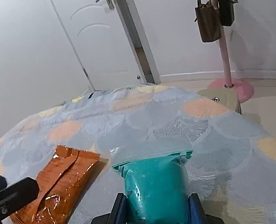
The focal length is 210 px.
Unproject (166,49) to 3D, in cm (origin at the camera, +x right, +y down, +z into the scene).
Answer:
(22.9, -54.1, 171.0)

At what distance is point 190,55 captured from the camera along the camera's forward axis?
164.1 cm

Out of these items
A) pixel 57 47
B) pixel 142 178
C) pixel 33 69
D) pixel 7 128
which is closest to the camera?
pixel 142 178

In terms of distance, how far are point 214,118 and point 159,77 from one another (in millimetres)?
1765

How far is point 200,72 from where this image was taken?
170.1 cm

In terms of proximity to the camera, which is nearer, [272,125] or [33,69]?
[272,125]

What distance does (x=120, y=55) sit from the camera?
1.826 meters

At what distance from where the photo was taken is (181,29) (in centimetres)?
153.1

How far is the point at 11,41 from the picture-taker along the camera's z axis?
150.1 cm

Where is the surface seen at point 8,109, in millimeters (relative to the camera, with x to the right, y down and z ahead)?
(-1120, -75, 1531)

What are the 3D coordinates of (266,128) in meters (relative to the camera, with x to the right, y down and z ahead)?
(0.754, 0.071, 1.038)

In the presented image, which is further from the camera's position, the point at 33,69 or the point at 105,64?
the point at 105,64

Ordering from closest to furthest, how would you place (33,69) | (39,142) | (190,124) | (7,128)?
1. (190,124)
2. (39,142)
3. (7,128)
4. (33,69)

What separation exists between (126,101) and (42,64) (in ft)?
6.029

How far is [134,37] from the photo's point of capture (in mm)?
1713

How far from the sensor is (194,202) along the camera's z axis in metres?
0.096

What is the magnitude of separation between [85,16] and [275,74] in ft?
5.540

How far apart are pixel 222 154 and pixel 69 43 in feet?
7.162

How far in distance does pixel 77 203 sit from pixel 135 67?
5.698 ft

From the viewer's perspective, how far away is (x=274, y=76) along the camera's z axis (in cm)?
138.8

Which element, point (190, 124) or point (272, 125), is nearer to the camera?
point (190, 124)

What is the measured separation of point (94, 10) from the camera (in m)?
1.612

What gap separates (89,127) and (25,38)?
1829 mm
